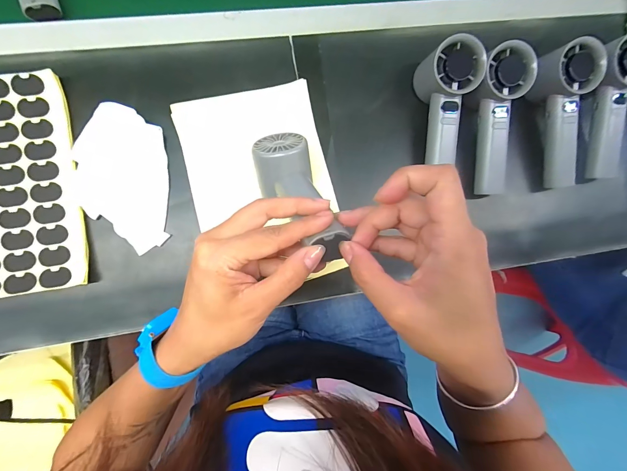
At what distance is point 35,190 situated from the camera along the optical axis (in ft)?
0.998

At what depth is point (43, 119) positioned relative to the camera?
308mm

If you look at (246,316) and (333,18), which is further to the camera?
(333,18)

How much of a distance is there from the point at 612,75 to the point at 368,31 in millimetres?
282

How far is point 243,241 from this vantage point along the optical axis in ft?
0.611

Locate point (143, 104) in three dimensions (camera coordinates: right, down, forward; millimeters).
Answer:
(-184, -142, 325)

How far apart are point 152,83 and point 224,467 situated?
0.360 m

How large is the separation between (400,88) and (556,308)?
2.148ft

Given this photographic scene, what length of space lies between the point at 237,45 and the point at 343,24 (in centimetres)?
12.5

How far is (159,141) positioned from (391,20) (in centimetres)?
29.8

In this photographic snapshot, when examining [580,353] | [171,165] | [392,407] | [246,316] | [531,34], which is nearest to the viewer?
[246,316]

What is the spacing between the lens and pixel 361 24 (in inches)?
13.80

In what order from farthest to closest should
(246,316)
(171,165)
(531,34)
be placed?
1. (531,34)
2. (171,165)
3. (246,316)

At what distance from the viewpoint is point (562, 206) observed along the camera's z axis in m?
0.386

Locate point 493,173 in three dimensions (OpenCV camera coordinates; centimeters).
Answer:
(20.8, -7.2, 35.3)

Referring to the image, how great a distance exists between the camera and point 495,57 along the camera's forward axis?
326 mm

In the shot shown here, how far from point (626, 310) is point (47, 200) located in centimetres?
87.6

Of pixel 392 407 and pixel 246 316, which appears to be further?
pixel 392 407

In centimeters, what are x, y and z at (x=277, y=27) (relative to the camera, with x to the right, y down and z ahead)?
(-4.1, -23.8, 34.3)

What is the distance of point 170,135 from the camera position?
327 millimetres

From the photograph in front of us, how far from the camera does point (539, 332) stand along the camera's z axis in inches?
43.57

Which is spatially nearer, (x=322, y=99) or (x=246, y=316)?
(x=246, y=316)

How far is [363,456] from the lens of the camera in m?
0.214
